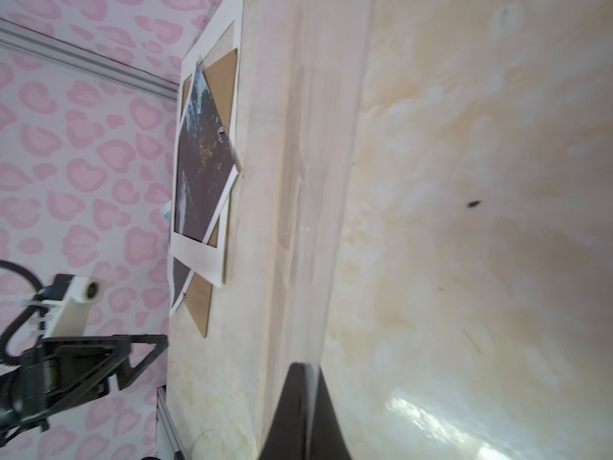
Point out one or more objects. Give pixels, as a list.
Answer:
- clear pane (319, 179)

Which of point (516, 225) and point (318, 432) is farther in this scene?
point (516, 225)

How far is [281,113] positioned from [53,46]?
601mm

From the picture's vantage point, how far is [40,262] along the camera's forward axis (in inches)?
20.92

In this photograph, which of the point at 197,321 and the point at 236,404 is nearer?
the point at 236,404

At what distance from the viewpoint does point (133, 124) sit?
0.629 metres

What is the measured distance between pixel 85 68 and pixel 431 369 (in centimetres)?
79.6

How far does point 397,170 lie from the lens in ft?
0.521

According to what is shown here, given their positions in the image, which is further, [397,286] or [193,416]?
[193,416]

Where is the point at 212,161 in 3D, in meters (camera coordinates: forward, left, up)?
(0.400, 0.148, 0.099)

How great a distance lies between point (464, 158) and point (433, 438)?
0.453 feet

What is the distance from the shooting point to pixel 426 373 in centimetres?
14.1

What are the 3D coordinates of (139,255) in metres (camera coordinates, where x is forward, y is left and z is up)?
(0.645, 0.424, -0.061)

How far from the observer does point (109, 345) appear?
26.8 centimetres

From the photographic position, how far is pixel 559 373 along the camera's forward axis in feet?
0.335

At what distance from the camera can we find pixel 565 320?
101 millimetres

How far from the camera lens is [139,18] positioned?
0.457 metres

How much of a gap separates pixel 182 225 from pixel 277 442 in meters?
0.520
